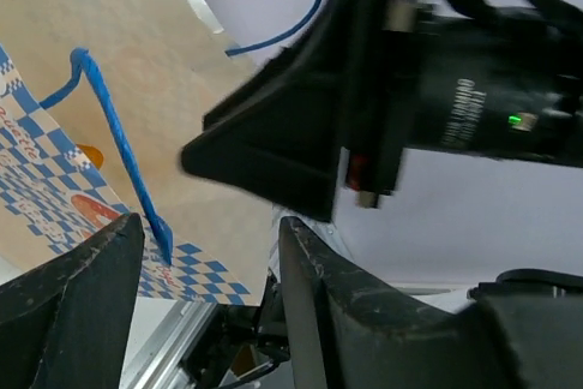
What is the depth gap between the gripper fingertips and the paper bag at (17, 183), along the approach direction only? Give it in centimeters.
The paper bag at (17, 183): 10.0 centimeters.

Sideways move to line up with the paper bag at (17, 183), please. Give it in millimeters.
Best guess: 128 millimeters to the left.

